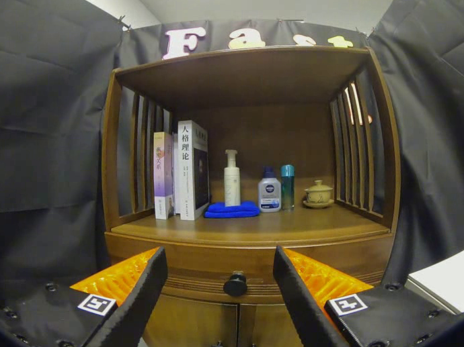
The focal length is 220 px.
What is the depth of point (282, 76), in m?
0.48
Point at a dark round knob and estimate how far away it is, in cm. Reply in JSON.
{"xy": [236, 284], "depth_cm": 28.0}
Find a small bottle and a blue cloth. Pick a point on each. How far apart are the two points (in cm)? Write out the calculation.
Small bottle: at (269, 184), depth ≈ 56.8 cm
Blue cloth: at (218, 211), depth ≈ 52.4 cm
Difference across the image ≈ 15.0 cm
Depth difference = 56.8 - 52.4 = 4.4 cm
Straight-line distance = √(difference across the image² + depth difference²) = √(15.0² + 4.4²) = 15.6 cm
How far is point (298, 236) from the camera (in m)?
0.35
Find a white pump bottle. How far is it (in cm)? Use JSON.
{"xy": [230, 172], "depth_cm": 59.1}
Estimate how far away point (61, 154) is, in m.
0.76
